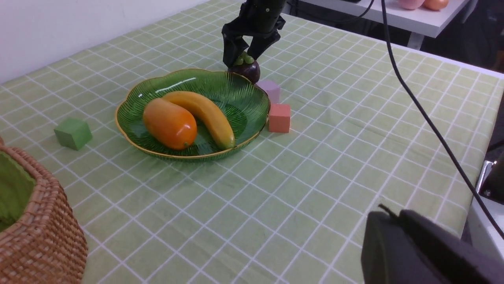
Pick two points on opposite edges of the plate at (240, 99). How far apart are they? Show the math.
Real span ~ 24.5 cm
Edge pixels: (116, 112), (267, 118)
Span in pixels = sqrt((267 - 116)**2 + (118 - 112)**2) = 151 px
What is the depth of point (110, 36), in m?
0.838
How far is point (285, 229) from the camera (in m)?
0.463
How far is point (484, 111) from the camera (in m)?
0.652
